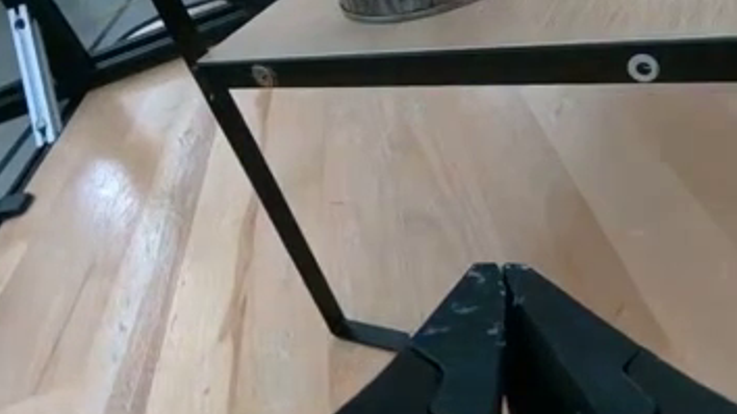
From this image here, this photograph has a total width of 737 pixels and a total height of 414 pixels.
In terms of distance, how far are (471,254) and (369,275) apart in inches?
2.17

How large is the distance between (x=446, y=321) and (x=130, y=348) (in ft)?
1.102

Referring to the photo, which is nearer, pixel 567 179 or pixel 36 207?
pixel 567 179

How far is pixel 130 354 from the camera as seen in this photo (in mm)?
377

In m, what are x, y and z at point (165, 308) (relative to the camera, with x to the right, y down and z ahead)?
(-0.115, 0.058, 0.399)

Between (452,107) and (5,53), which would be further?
(5,53)

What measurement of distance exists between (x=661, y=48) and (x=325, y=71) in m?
0.105

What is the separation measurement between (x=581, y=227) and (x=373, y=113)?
0.213 metres

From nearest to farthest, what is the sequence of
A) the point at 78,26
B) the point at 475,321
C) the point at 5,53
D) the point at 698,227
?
the point at 475,321 < the point at 698,227 < the point at 78,26 < the point at 5,53

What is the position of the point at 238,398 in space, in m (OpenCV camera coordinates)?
(-0.059, 0.088, 0.321)

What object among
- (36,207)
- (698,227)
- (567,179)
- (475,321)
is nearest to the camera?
(475,321)

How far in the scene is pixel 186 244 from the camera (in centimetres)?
44.7

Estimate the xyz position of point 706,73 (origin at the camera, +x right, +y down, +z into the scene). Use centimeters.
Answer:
(7.8, -3.1, 14.7)

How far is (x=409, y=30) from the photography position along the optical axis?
20.7 centimetres

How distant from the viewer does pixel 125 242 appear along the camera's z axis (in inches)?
18.70

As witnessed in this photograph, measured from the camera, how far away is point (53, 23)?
0.741m

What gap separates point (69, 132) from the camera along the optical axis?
701 millimetres

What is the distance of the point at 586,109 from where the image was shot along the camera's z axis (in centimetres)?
39.6

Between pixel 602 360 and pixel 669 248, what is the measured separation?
24.7 centimetres

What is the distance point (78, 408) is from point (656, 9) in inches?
13.01

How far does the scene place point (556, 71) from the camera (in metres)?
0.168

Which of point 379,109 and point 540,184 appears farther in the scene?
point 379,109

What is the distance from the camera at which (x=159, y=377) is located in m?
0.354
